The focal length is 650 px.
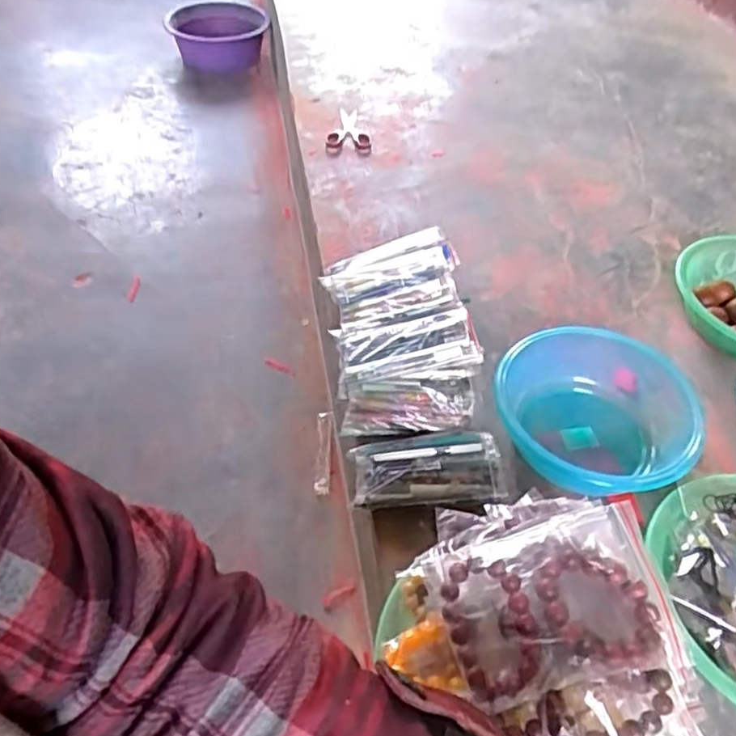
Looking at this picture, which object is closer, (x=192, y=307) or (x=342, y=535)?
(x=342, y=535)

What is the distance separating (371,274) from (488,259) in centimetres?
26.4

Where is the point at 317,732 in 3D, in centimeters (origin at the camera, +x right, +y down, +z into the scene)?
(-2.1, 14.7, 26.7)

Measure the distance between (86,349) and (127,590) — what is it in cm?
99.9

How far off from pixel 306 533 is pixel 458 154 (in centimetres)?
72.0

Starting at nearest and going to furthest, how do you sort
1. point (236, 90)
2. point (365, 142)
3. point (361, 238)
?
point (361, 238) < point (365, 142) < point (236, 90)

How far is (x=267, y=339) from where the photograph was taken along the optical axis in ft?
3.712

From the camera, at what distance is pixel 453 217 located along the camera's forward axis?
3.448ft

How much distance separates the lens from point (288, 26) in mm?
1455

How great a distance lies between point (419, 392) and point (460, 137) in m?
0.660

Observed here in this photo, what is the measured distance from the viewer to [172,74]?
196.1 cm

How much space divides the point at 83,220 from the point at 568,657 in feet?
4.394

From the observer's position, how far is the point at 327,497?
0.934m

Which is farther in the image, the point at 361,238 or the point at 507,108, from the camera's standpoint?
the point at 507,108

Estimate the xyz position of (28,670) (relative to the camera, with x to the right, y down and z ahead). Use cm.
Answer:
(-11.5, 10.3, 22.1)

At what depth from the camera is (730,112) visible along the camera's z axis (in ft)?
4.295

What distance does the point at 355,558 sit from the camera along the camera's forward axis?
0.856 meters

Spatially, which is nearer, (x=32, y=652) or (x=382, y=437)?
(x=32, y=652)

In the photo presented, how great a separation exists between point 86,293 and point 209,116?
0.662 m

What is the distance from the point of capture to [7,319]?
121.1 centimetres

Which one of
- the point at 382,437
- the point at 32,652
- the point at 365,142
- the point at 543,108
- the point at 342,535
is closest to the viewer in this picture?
the point at 32,652

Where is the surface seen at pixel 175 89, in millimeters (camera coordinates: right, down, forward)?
(-555, -805, 1830)

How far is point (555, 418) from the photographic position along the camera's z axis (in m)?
0.827
